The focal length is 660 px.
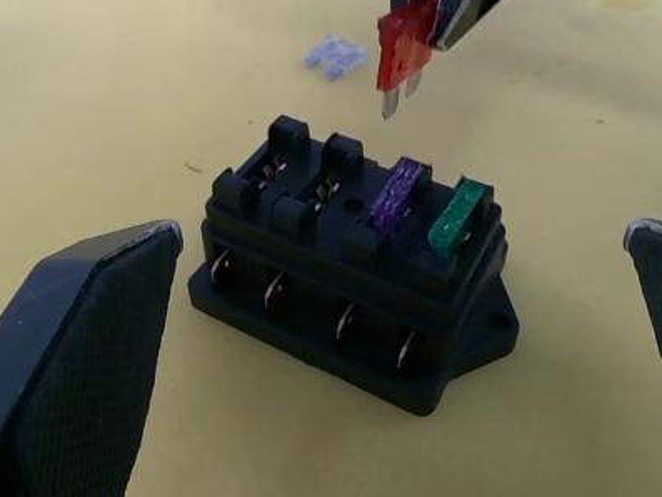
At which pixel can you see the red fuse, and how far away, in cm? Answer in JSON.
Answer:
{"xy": [402, 55], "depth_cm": 11.0}

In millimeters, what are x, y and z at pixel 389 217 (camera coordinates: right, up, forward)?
(12, 7, 135)

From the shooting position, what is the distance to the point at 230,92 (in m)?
0.226

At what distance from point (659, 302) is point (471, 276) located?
0.165 ft

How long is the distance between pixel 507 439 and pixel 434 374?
0.064 ft

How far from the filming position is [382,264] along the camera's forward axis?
137mm

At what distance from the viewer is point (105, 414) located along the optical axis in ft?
0.250

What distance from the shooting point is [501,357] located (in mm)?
151

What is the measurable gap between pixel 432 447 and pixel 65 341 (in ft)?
0.297

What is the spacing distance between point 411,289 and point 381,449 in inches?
1.33

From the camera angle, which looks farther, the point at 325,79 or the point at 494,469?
the point at 325,79

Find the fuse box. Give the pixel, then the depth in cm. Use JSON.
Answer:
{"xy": [357, 284], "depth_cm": 13.9}

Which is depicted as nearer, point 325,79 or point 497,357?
point 497,357

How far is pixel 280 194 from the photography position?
0.148m

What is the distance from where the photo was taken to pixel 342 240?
13.6 cm

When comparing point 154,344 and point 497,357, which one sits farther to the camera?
point 497,357

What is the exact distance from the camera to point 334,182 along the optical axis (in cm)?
15.4

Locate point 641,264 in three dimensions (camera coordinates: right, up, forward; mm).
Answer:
(47, -2, 98)

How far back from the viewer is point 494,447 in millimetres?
136
